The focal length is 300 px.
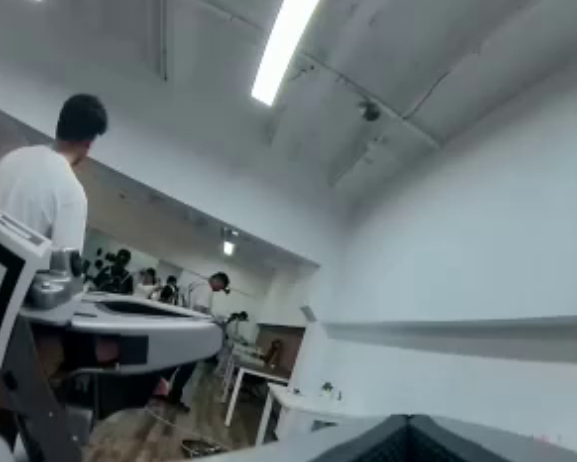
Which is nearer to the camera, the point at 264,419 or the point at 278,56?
the point at 278,56

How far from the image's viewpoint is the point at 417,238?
6.532 ft

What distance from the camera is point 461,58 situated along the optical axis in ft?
5.171

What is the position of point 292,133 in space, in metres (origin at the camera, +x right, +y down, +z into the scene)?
(0.011, -1.079, 3.440)

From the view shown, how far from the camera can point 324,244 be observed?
360.5cm

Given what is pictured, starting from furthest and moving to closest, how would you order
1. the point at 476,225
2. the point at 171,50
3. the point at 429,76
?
1. the point at 171,50
2. the point at 429,76
3. the point at 476,225

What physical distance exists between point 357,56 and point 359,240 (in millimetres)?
1760

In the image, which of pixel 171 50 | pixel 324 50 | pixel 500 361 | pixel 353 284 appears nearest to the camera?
pixel 500 361

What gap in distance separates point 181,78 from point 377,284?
10.951 ft

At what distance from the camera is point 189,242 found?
6.022 metres

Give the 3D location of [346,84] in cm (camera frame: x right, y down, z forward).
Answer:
(36.7, -110.9, 218.3)

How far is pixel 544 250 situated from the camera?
90.7 centimetres

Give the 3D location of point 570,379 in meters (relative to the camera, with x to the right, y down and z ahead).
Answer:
(0.991, 0.549, 0.672)

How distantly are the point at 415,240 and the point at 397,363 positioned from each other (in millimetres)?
894

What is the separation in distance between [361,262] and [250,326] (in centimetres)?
361.3

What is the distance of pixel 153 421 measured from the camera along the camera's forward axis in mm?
2672

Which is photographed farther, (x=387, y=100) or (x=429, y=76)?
(x=387, y=100)

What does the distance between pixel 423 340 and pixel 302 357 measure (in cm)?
188.7

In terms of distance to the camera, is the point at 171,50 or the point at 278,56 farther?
the point at 171,50

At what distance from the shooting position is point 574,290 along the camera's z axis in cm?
70.4

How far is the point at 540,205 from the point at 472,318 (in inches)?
25.02

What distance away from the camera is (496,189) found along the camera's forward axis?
54.20 inches

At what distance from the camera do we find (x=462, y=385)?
118.6cm
